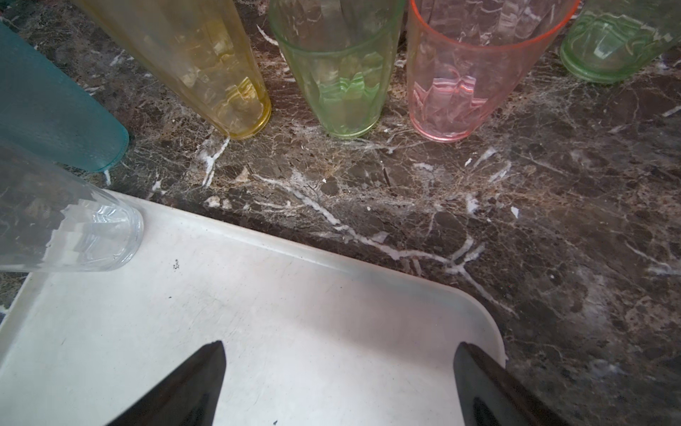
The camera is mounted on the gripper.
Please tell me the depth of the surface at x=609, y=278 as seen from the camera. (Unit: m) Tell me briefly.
From the viewpoint of this photo, the surface at x=609, y=278 is 0.161 meters away.
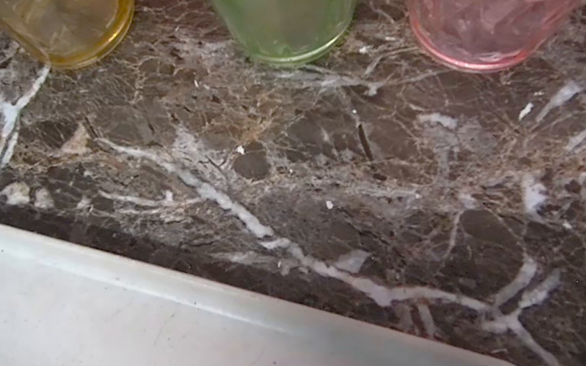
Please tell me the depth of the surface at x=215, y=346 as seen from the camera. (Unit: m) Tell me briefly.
From the viewpoint of this photo, the surface at x=215, y=346 is 0.183 meters away.
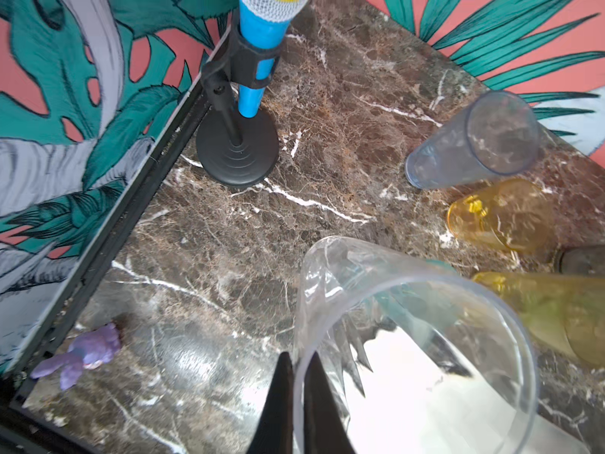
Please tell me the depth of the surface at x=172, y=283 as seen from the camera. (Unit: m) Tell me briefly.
From the viewpoint of this photo, the surface at x=172, y=283 is 0.345 meters away.
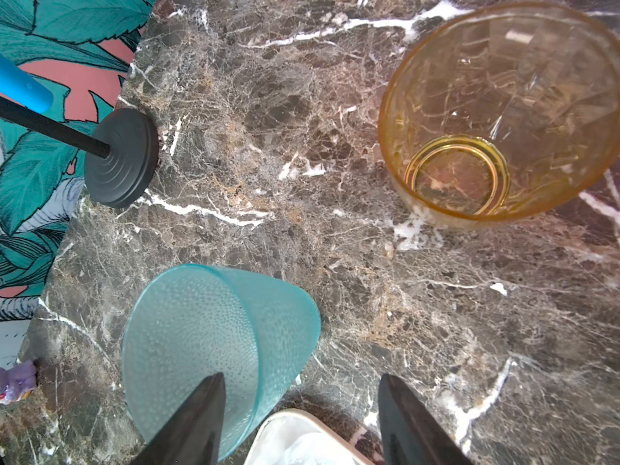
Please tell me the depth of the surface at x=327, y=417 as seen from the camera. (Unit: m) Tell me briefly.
From the viewpoint of this photo, the surface at x=327, y=417 is 0.196 meters away.
